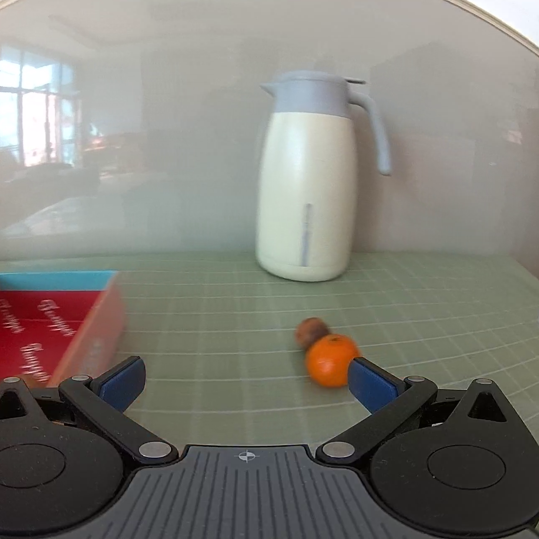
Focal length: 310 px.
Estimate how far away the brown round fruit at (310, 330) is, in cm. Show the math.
Physical size ≈ 2.9 cm
Edges: (296, 341), (323, 321)
Apparent size = √((323 - 296)² + (341 - 321)²) = 34 px
Depth = focal length · physical size / apparent size = 310 · 2.9 / 34 = 26.4 cm
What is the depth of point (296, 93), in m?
0.31
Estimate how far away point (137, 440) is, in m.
0.06
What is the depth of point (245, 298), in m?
0.35
